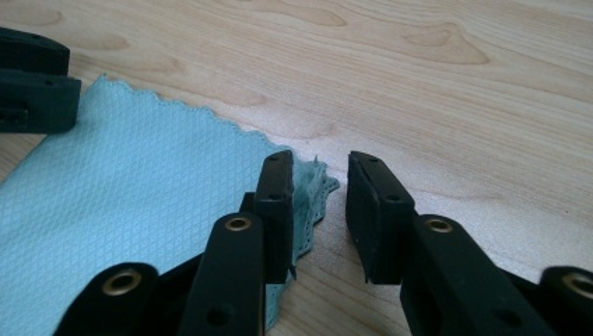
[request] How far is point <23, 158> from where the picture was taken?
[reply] approx. 5.2 in
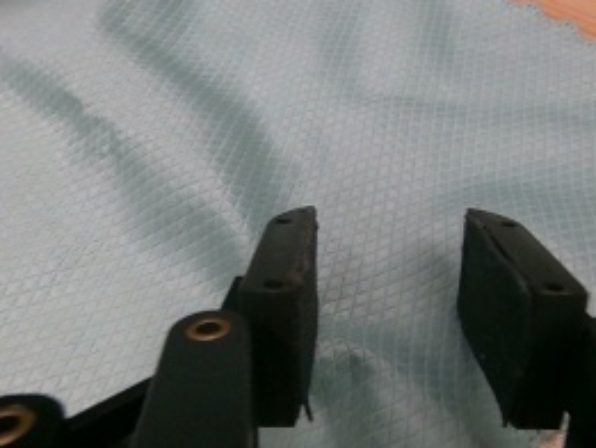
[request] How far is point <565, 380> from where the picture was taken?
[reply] approx. 2.6 in
